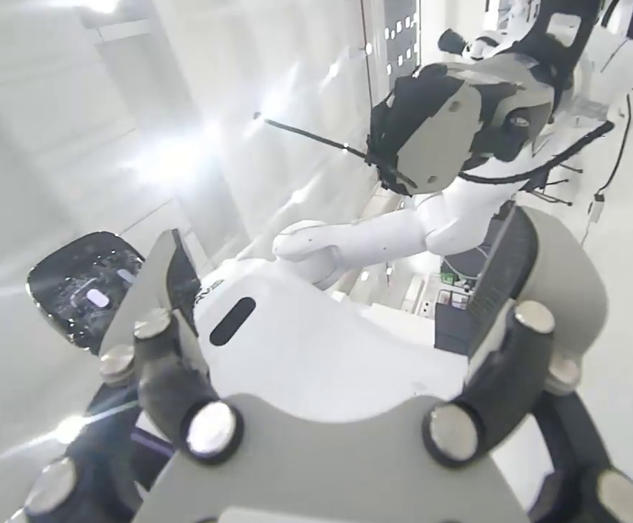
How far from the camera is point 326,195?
22.803 feet

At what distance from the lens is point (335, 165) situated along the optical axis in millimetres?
6868

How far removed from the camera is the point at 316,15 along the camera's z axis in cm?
535.8

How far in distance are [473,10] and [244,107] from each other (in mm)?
4645

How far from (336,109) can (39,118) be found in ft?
16.28

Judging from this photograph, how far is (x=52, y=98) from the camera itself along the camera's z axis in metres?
3.46

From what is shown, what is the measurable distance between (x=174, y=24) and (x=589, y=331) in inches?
209.14

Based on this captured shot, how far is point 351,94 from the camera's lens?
674.7cm

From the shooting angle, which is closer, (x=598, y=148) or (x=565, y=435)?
(x=565, y=435)

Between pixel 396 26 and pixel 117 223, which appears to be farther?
pixel 396 26

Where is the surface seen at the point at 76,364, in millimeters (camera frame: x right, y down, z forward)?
(-2933, 1192, 4460)

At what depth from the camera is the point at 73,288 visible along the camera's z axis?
0.54m

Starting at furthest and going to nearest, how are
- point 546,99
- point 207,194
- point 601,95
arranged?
point 207,194 > point 601,95 > point 546,99

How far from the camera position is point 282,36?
501.5cm

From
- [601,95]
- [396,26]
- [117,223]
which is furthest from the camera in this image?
[396,26]

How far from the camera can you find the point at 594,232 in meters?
2.82

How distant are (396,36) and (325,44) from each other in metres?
1.83

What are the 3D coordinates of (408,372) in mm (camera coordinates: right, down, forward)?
(95, 108, 342)

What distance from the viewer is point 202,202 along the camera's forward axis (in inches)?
203.59

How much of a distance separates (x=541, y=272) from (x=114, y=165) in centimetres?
501.0

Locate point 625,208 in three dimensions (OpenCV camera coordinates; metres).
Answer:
(2.349, -0.405, 2.229)

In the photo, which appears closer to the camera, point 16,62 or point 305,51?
point 16,62

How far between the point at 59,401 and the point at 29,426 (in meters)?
0.33
